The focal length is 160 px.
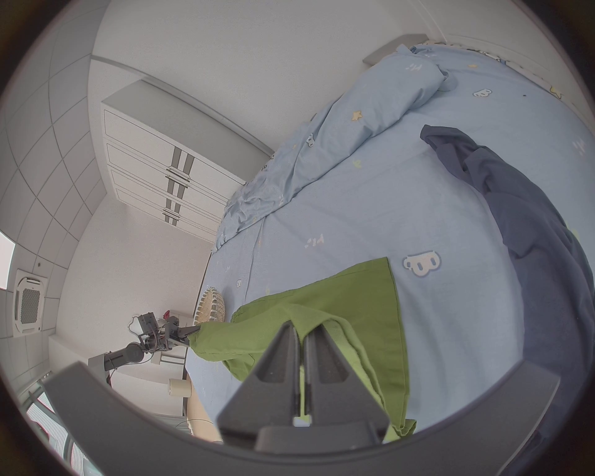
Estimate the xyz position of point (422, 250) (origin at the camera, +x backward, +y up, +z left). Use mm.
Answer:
(-191, -17, -177)

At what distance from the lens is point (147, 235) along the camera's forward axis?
6.600 ft

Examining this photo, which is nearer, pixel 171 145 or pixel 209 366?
pixel 209 366

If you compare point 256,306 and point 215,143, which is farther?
point 215,143

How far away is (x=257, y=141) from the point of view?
141.5 centimetres

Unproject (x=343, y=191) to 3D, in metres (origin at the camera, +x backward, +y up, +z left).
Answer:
(-0.370, 0.114, -0.112)

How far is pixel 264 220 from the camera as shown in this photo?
668 millimetres

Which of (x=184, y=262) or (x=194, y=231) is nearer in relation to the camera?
(x=194, y=231)

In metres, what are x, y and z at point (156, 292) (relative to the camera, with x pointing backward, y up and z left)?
(-2.335, -1.016, 2.648)

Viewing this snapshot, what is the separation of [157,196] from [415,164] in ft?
7.271

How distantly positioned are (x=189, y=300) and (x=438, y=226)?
3.680 m

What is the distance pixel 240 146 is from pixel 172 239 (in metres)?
1.911

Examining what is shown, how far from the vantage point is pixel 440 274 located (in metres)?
0.160

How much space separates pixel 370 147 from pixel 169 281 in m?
3.592

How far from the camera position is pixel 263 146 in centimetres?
146.5

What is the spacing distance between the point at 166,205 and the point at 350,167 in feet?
6.988

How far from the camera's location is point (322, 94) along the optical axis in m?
0.992

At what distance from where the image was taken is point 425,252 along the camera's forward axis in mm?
186

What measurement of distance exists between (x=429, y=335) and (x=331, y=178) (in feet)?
1.332

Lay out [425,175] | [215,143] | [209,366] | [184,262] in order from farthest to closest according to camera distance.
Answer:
[184,262] → [215,143] → [209,366] → [425,175]

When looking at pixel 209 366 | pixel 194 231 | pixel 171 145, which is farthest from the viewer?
pixel 194 231

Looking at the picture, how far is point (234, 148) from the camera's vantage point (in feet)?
4.172

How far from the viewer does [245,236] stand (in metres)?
0.777
